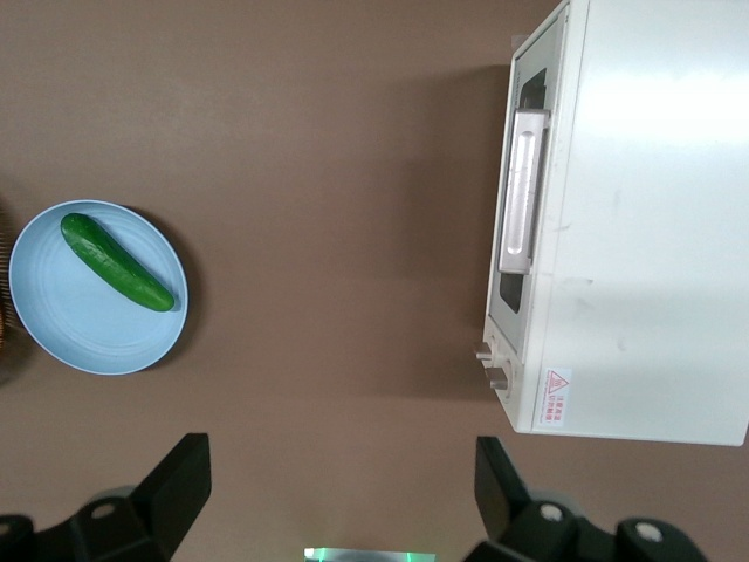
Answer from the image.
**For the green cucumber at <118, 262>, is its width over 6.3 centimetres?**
no

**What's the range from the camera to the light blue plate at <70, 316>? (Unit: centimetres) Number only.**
58.8

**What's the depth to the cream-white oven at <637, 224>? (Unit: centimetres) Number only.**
35.5

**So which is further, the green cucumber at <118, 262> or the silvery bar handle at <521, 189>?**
green cucumber

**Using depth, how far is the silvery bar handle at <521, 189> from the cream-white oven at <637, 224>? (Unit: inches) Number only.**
3.7

